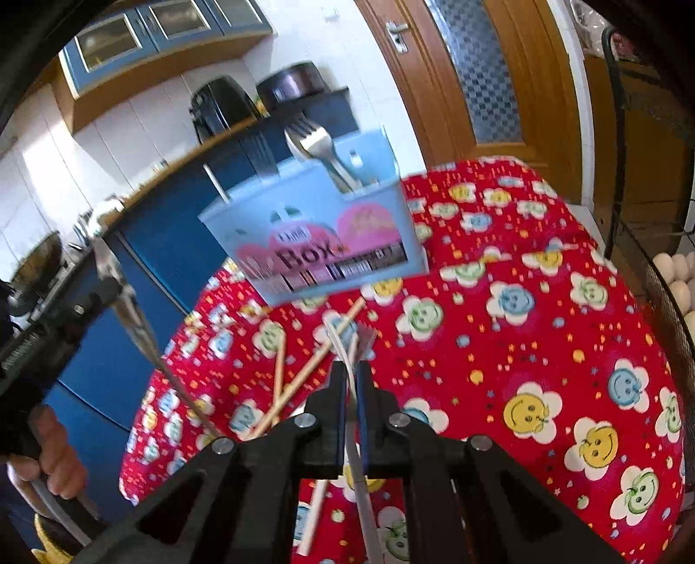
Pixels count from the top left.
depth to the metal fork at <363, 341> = 21.5cm
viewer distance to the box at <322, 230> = 21.5cm
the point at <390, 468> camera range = 6.4cm
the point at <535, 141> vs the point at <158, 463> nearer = the point at <158, 463>
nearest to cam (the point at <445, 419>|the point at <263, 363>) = the point at <445, 419>
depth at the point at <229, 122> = 78.4cm
